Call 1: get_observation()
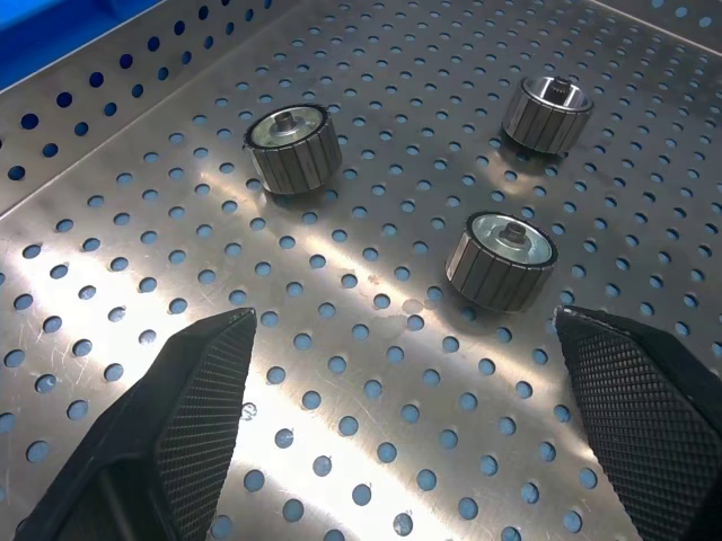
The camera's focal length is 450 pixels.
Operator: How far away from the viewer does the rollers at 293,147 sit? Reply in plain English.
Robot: Roughly 17.7 cm from the viewpoint.
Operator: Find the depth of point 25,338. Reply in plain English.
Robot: About 16.0 cm from the camera.
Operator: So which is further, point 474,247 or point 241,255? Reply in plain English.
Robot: My answer is point 241,255.
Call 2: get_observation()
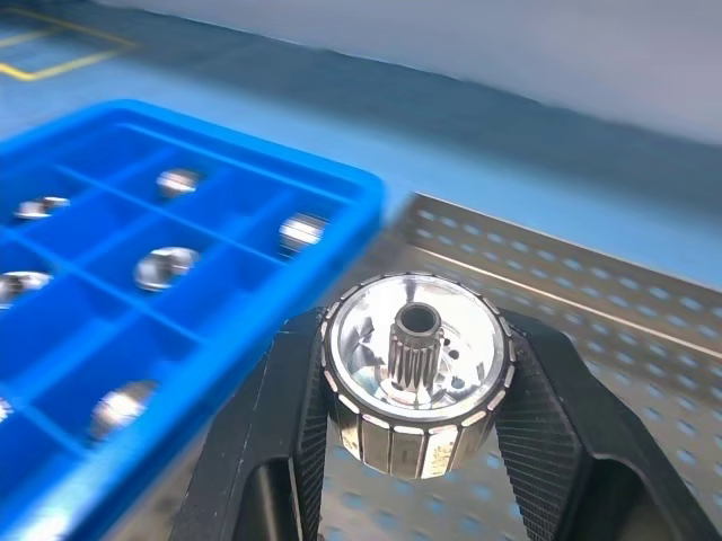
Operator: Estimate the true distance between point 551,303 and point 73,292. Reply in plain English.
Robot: Somewhere around 28.0 cm.
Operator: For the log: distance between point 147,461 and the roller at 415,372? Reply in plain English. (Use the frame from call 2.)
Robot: Somewhere around 12.0 cm.
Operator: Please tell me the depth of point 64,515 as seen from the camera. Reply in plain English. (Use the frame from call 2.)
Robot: Approximately 13.4 cm.
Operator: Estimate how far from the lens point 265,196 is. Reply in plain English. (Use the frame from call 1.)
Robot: It's 20.2 cm away.
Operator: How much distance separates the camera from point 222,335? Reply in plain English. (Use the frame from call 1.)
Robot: 8.2 cm from the camera.
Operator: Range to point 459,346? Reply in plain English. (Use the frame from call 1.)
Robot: It's about 17.5 cm away.
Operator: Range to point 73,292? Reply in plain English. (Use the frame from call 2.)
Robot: Around 24.4 cm.
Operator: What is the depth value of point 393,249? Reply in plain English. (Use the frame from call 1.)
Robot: Approximately 19.4 cm.
